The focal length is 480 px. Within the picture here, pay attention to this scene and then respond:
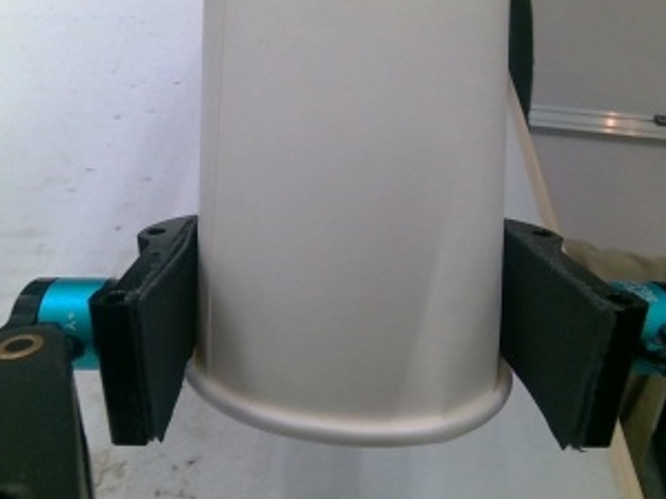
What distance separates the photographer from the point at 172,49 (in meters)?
0.306

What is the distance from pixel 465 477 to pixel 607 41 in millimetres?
1229

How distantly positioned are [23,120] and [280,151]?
25.7 centimetres

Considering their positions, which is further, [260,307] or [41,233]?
[41,233]

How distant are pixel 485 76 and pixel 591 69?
1171 mm

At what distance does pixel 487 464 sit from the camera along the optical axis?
169mm

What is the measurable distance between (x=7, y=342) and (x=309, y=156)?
5.2 centimetres

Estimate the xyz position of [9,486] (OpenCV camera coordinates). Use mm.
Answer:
(-31, 23, 43)

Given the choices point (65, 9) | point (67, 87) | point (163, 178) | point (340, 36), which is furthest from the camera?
point (65, 9)

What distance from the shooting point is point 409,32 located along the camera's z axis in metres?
0.074

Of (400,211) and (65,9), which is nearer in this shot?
(400,211)

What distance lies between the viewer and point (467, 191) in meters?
0.082

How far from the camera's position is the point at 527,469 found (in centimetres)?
16.9

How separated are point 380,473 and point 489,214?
0.115 meters

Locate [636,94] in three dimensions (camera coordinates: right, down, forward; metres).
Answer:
(0.619, -0.319, 1.023)

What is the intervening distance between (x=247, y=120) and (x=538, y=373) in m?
0.068

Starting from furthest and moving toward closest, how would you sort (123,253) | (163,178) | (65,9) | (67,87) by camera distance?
(65,9) > (67,87) > (163,178) > (123,253)

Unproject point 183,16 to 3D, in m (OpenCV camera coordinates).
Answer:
(-0.106, -0.164, 0.330)

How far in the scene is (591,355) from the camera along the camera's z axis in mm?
75

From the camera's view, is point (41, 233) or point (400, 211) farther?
point (41, 233)

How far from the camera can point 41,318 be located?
0.078 meters

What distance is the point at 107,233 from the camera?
21.9 cm

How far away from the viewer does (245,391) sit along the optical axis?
8.4 centimetres
